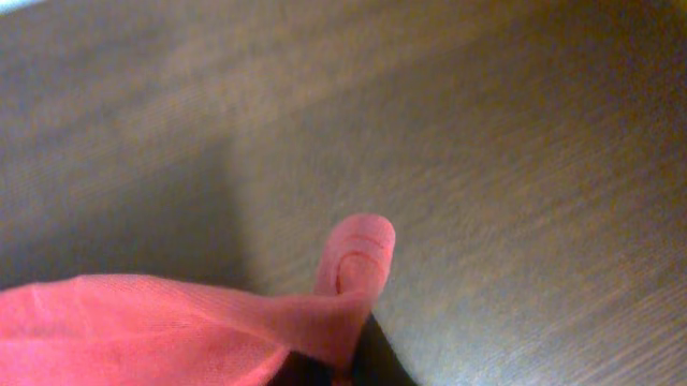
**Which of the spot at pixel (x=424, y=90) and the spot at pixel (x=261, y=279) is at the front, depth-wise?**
The spot at pixel (x=261, y=279).

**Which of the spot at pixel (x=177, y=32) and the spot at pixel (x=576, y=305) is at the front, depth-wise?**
The spot at pixel (x=576, y=305).

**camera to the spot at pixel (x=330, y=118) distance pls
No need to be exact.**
21 centimeters.

